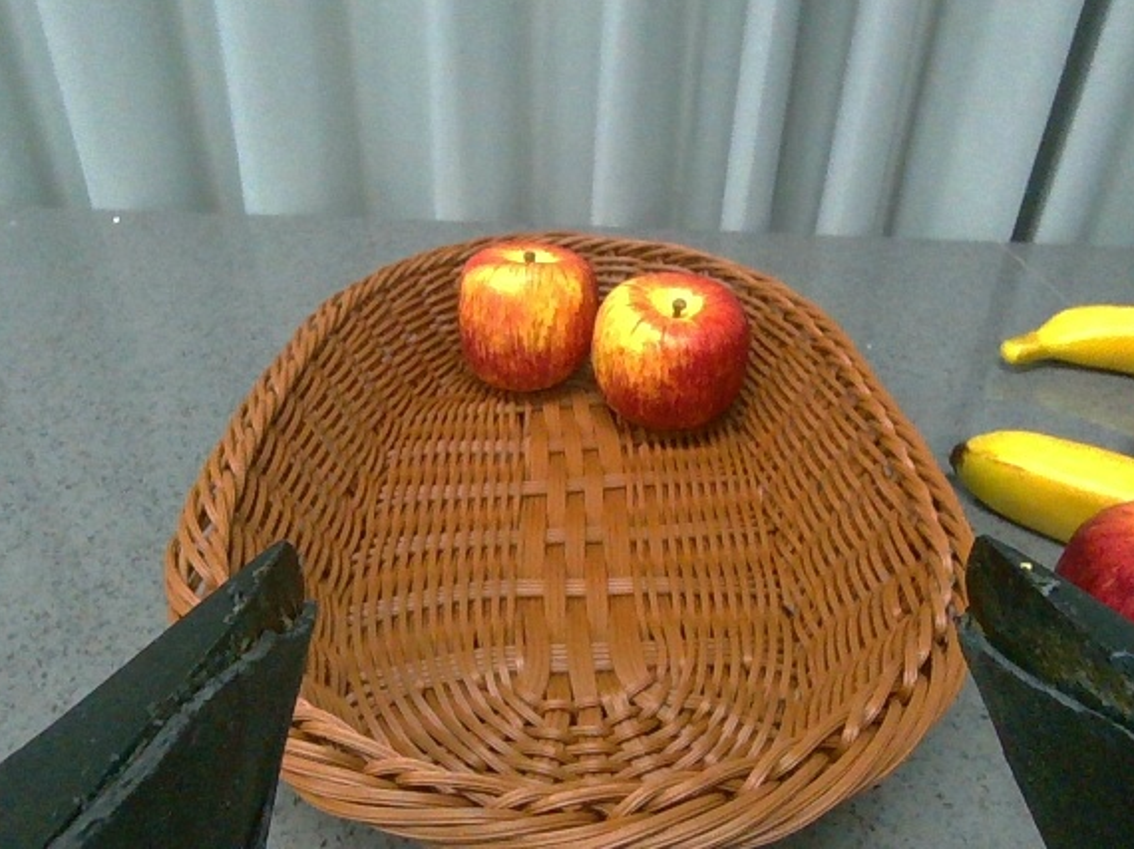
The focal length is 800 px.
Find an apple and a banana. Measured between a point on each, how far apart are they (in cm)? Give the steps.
Apple: at (671, 331), depth ≈ 33.3 cm
Banana: at (1037, 480), depth ≈ 32.5 cm
Difference in the image plane ≈ 16.2 cm
Depth difference = 33.3 - 32.5 = 0.8 cm
Distance = √(difference in the image plane² + depth difference²) = √(16.2² + 0.8²) = 16.2 cm
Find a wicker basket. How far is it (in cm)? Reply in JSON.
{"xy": [599, 631], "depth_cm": 27.0}
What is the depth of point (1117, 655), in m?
0.077
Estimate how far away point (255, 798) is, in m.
0.086
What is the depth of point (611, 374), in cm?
34.9
